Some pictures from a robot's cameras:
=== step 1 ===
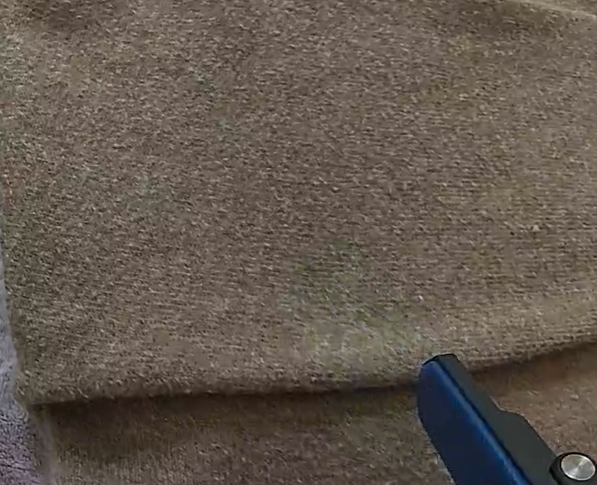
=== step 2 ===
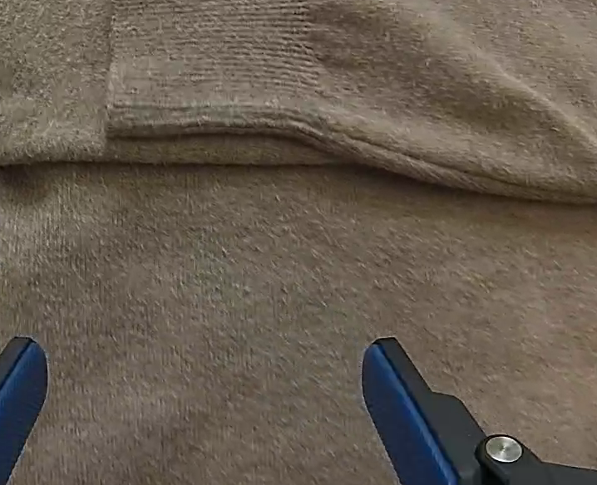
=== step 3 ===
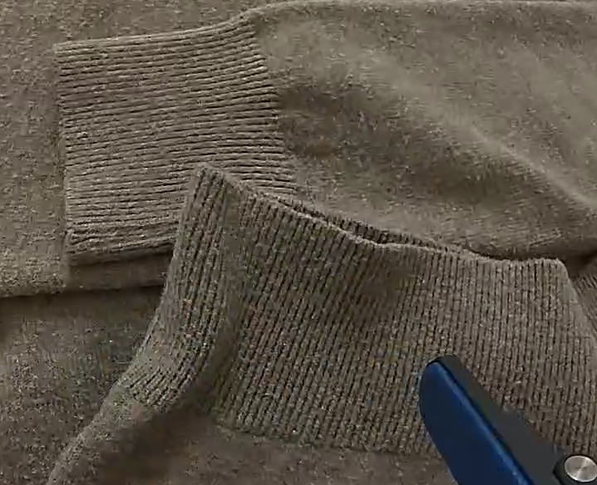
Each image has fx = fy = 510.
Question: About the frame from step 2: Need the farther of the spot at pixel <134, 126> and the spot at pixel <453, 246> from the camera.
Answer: the spot at pixel <453, 246>

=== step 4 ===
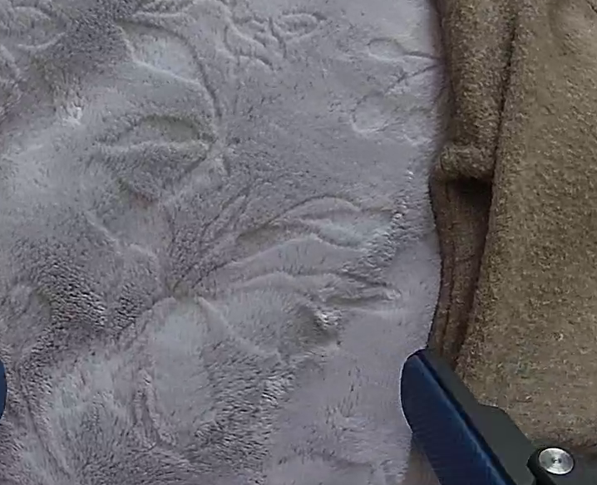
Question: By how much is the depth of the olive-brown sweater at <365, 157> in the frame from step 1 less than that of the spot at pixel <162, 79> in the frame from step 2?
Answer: 0.025 m

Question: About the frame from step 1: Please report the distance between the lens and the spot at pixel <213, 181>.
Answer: about 0.148 m

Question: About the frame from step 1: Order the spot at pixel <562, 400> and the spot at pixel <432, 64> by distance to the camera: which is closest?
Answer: the spot at pixel <562, 400>

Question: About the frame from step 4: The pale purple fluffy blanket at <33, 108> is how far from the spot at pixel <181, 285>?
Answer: about 0.071 m

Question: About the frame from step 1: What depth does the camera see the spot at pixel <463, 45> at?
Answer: about 0.178 m

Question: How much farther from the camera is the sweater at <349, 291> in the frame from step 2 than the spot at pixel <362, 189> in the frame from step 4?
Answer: 0.029 m

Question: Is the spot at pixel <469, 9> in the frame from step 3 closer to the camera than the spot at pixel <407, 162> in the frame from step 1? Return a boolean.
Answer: false

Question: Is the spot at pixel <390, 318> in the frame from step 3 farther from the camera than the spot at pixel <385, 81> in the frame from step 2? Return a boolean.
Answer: false

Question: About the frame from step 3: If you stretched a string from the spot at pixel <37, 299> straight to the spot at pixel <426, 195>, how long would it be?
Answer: about 0.152 m

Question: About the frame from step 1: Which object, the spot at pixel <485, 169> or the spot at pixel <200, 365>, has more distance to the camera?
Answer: the spot at pixel <485, 169>

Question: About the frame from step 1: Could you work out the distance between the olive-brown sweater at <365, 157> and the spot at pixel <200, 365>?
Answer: about 0.079 m

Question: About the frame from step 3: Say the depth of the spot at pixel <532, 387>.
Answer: about 0.140 m

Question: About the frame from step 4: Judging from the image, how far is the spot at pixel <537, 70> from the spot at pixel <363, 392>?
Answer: about 0.144 m

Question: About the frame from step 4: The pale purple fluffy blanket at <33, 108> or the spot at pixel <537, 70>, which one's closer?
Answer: the pale purple fluffy blanket at <33, 108>

